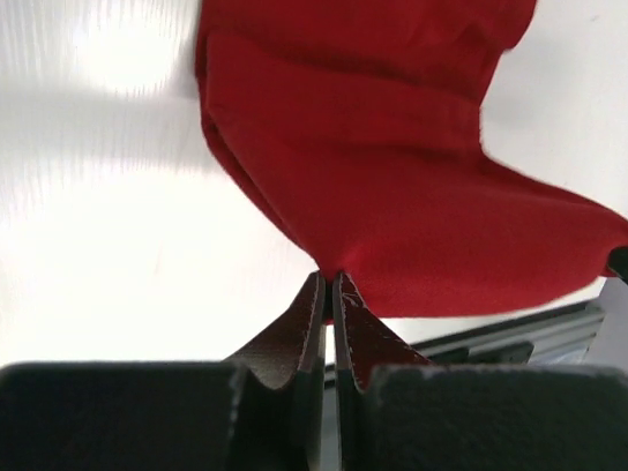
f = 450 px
depth to point (582, 61)	43 centimetres
depth to point (430, 275)	18 centimetres
depth to point (589, 167)	51 centimetres
depth to point (389, 102)	30 centimetres
depth to point (167, 311)	32 centimetres
depth to point (589, 90)	45 centimetres
3D distance between point (389, 102) and point (589, 167)	34 centimetres
viewer distance to point (106, 69)	24 centimetres
